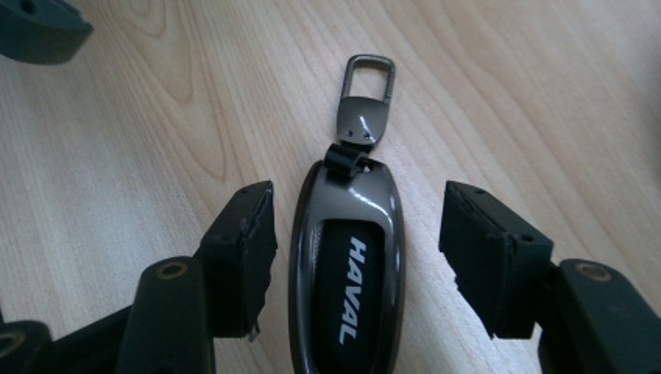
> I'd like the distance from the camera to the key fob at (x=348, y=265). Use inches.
4.9in.
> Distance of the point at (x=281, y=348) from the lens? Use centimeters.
12.9cm.
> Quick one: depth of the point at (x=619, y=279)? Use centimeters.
6.2cm.
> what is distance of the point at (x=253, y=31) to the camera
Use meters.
0.156m.
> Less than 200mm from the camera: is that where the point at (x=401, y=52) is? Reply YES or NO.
YES.
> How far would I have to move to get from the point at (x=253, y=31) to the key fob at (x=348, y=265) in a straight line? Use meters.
0.113m.
